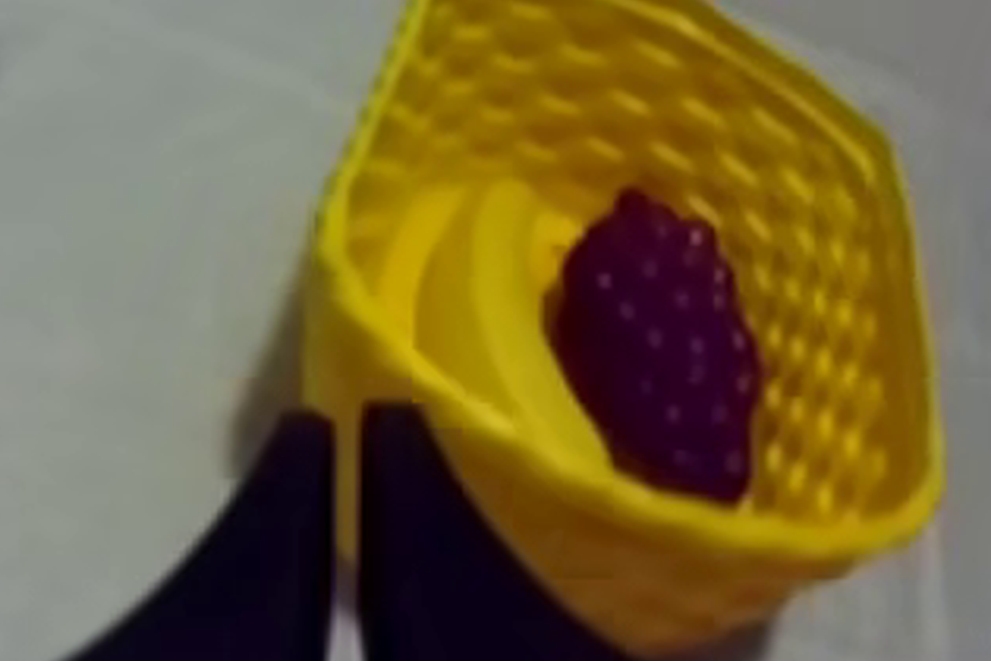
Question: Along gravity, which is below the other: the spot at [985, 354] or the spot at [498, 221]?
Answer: The spot at [985, 354]

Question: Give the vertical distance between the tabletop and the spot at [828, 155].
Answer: 3.3 in

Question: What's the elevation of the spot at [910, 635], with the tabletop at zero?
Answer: 0.0 in

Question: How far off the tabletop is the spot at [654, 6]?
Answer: 3.9 in

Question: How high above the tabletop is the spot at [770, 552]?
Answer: 3.8 in

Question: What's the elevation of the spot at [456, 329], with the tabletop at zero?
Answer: 0.9 in

